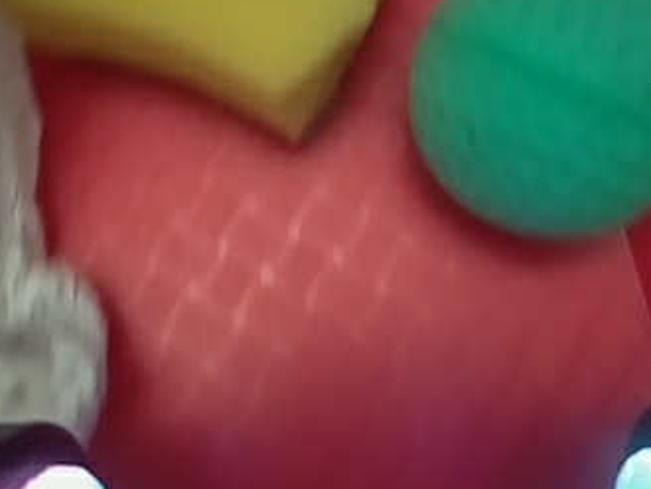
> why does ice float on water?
ice floats because it's less dense than liquid water.
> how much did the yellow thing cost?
can't tell from the photo
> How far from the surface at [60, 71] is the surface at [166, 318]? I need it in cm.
4.6
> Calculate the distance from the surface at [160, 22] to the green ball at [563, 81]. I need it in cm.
5.8
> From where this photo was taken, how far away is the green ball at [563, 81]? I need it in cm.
8.2
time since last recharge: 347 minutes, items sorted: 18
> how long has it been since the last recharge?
it's been 347 minutes since the last recharge.
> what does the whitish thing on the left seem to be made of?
some kind of fuzzy fabric, it seems
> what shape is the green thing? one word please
round
